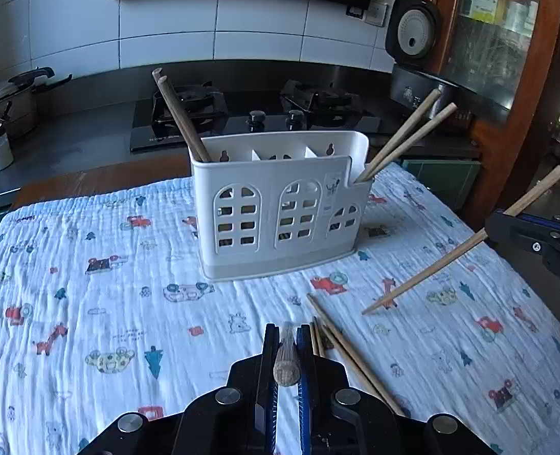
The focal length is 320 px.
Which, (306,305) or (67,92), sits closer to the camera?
(306,305)

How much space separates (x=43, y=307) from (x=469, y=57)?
4.784 feet

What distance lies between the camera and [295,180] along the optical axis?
0.938 ft

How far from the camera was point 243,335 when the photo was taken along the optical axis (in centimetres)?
28.3

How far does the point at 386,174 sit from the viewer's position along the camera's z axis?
0.59 metres

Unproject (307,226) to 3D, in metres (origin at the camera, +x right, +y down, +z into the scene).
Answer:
(0.029, -0.001, 0.329)

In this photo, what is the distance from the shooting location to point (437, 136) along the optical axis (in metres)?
0.94

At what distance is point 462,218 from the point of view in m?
1.09

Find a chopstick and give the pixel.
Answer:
[286,364]

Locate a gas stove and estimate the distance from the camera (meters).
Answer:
(255, 113), 0.760 meters

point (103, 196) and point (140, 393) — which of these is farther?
point (103, 196)

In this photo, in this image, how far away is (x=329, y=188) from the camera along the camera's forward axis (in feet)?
1.00

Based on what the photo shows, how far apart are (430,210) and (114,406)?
0.53 meters

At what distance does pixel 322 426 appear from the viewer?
6.5cm

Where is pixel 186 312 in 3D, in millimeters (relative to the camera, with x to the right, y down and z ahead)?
(-94, 84, 299)

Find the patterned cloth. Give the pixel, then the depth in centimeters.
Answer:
(107, 282), 31.8 centimeters

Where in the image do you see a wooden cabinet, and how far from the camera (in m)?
(506, 52), 0.803 m

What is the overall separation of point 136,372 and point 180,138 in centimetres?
54.8

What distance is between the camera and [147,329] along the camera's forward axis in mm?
275

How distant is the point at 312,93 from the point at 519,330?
31.37 inches

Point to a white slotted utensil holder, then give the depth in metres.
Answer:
[281,211], 0.302 metres

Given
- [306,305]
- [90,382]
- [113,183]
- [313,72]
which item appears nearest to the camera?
[90,382]
